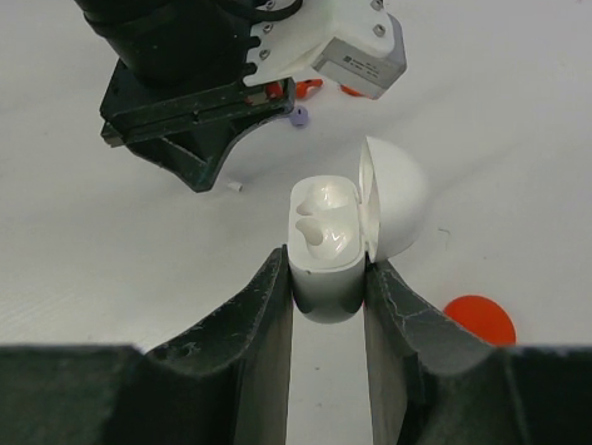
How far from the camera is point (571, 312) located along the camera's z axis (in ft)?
1.058

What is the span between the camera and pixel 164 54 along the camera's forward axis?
22.3 cm

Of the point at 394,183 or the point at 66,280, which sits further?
the point at 66,280

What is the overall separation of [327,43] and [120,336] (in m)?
0.210

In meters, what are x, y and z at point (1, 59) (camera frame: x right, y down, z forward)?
(-0.243, -0.135, 0.417)

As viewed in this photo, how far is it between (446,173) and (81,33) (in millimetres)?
339

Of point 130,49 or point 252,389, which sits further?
point 130,49

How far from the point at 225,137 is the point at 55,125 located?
179 millimetres

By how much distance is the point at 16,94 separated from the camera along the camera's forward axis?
1.309ft

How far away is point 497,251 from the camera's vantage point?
0.345m

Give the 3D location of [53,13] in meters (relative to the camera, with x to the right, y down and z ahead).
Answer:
(-0.219, -0.189, 0.450)

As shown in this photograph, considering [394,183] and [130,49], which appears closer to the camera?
[394,183]

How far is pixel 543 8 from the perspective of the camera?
50.5 cm

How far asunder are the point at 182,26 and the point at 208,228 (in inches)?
6.21

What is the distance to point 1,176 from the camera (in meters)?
0.359

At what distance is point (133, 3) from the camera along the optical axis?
201 millimetres

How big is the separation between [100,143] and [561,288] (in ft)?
1.160

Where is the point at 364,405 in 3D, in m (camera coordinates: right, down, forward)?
(0.041, 0.107, 0.288)

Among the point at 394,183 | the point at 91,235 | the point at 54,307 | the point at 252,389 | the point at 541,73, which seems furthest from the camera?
the point at 541,73

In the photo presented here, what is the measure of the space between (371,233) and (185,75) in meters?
0.147

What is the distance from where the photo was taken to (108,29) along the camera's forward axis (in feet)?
0.697

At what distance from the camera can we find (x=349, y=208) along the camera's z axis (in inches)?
5.59

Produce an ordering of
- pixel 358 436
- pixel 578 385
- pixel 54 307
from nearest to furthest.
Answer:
pixel 578 385
pixel 358 436
pixel 54 307
